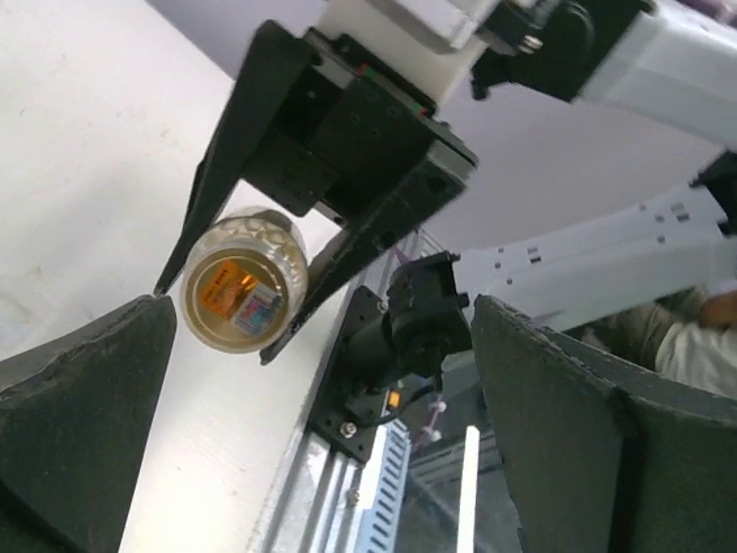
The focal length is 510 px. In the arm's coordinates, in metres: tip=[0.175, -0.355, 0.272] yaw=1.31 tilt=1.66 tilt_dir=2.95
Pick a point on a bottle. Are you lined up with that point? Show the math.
Bottle: pixel (245, 281)
Where the gripper would land if lowered vertically: (52, 526)
Gap right in the picture ≈ -0.012 m (measured parallel to the ground, though from here the point appears right of the landing spot)
Gap up in the picture ≈ 0.024 m
Picture right, in the arm's axes = (cos(yaw), sin(yaw)) = (cos(1.31), sin(1.31)) = (0.258, 0.966)
Picture up, in the arm's axes = (-sin(yaw), cos(yaw)) = (-0.966, 0.258)
Move = gap right × picture right + gap up × picture up = -0.012 × (0.258, 0.966) + 0.024 × (-0.966, 0.258) = (-0.026, -0.005) m
Goal = tip + move = (0.175, -0.355) + (-0.026, -0.005) = (0.149, -0.360) m
Distance to move = √((-0.026)² + (-0.005)²) = 0.026 m
Lined up (within 0.02 m)? 0.026 ≥ 0.02, so no
